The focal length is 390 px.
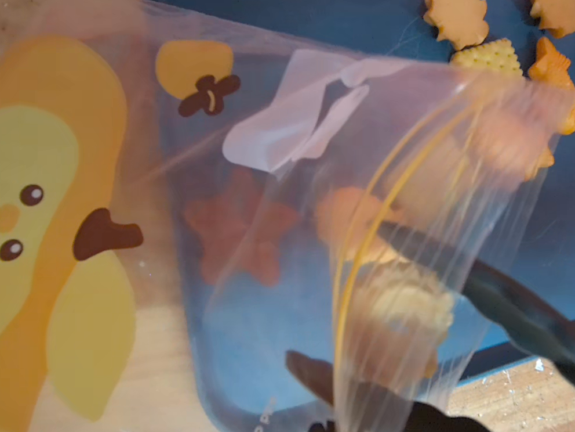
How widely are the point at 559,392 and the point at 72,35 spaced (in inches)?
13.12

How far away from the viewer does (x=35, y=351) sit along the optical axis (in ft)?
0.602

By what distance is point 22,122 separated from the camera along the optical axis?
189 mm

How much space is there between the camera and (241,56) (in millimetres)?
209

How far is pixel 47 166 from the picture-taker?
0.190 metres

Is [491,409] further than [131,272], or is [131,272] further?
[491,409]

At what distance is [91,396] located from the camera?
0.187 metres

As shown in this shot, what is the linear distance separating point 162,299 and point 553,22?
295 millimetres

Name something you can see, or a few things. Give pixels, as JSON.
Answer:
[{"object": "reddish star", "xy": [241, 235]}]

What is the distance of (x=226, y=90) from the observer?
0.207 m

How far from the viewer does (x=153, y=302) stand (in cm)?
19.5

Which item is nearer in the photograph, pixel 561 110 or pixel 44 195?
pixel 44 195

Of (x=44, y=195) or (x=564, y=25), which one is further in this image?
(x=564, y=25)

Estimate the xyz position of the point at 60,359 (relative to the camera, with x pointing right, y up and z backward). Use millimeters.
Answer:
(-97, -59, -185)

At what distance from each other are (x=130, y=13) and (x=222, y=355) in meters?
0.162

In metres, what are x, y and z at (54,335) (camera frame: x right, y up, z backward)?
(-0.100, -0.049, -0.185)

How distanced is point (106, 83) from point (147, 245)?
74mm

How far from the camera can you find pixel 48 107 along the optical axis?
0.192 metres
